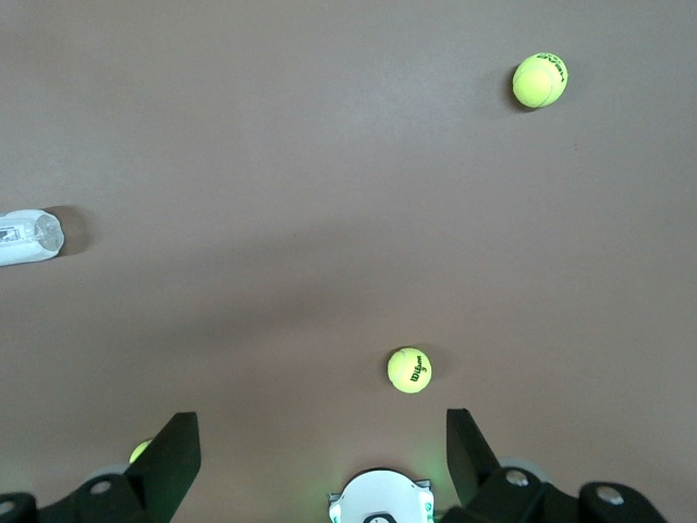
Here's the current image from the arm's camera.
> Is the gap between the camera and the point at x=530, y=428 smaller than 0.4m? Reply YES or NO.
NO
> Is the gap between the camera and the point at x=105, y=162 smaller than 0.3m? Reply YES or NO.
NO
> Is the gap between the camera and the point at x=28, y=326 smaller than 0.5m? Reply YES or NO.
NO
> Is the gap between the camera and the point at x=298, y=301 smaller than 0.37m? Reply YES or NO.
NO
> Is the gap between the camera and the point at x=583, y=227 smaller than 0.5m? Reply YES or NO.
NO
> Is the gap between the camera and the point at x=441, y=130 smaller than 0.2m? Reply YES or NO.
NO
